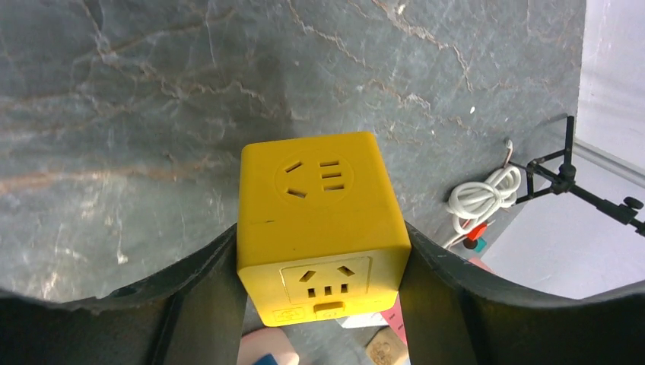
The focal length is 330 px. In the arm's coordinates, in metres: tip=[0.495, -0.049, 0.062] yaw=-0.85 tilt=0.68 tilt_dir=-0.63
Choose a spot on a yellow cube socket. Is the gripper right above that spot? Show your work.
Yellow cube socket: at (323, 241)
Where the gripper would land: (323, 224)
Error right in the image ≈ -0.020 m
Error up in the image ≈ 0.029 m (measured parallel to the ground, though from here the point appears below the landing spot)
Image right, in the arm's axes = (cos(yaw), sin(yaw)) = (cos(-0.85), sin(-0.85)) = (0.660, -0.751)
Image up, in the arm's axes = (-sin(yaw), cos(yaw)) = (0.751, 0.660)
Move = error right · image right + error up · image up = -0.020 · (0.660, -0.751) + 0.029 · (0.751, 0.660) = (0.009, 0.034) m
Target = tip + move = (0.495, -0.049) + (0.009, 0.034) = (0.504, -0.015) m
Length of the move = √(0.009² + 0.034²) = 0.035 m
Lined up (within 0.02 m)? 0.035 ≥ 0.02, so no
